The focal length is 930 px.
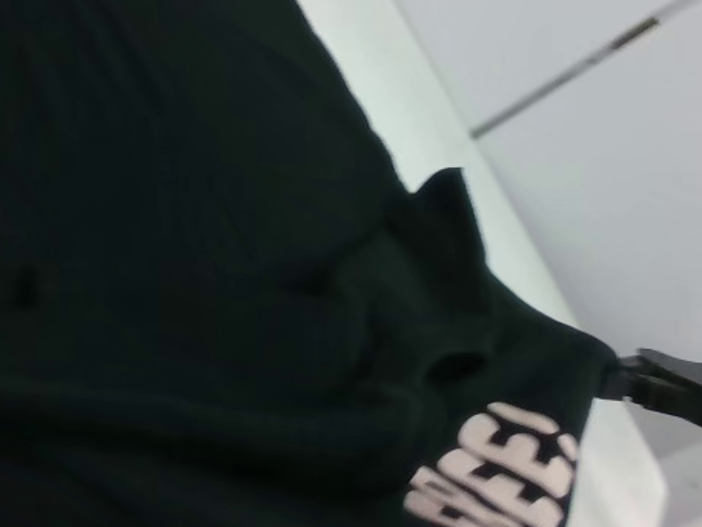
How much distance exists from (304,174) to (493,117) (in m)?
0.491

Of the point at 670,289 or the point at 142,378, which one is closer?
the point at 142,378

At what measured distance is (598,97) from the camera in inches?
34.94

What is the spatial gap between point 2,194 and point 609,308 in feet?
2.354

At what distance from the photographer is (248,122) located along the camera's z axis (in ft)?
1.484

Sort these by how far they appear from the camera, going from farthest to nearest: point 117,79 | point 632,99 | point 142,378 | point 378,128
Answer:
1. point 632,99
2. point 378,128
3. point 117,79
4. point 142,378

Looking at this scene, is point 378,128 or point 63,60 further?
point 378,128

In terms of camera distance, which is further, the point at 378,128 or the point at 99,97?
the point at 378,128

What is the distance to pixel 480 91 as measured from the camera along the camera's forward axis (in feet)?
3.045

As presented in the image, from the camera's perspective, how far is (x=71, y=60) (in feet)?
1.190

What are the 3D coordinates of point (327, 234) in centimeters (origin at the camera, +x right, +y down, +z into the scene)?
(-1.1, -1.4, 46.1)

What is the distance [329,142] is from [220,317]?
192mm

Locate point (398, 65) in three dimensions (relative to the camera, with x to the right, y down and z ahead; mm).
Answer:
(42, -177, 829)

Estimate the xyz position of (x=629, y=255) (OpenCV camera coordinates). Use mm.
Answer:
(265, -7, 898)

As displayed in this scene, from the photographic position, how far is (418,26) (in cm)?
94.4

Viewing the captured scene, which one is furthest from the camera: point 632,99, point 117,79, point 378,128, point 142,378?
point 632,99

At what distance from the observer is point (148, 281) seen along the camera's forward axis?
33.1 centimetres

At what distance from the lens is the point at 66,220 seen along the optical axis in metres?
0.311

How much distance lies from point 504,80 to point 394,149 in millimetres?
284

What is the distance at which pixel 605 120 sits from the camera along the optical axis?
0.888 metres

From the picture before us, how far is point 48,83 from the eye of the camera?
0.343 meters

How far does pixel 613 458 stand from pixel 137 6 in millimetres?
520

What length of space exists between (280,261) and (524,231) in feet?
1.772
